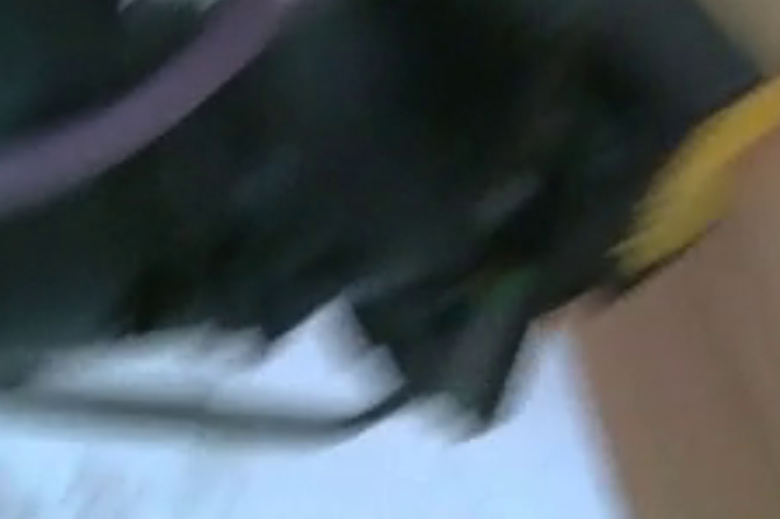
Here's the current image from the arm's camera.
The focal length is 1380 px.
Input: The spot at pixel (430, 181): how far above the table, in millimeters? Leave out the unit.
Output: 188
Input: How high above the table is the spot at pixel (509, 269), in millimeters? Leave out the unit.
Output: 161
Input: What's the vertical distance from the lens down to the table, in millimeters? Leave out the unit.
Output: 341
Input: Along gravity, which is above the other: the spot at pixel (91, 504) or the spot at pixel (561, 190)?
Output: spot at pixel (561, 190)
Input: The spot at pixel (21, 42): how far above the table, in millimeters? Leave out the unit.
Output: 266
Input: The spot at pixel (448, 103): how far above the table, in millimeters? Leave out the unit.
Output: 191
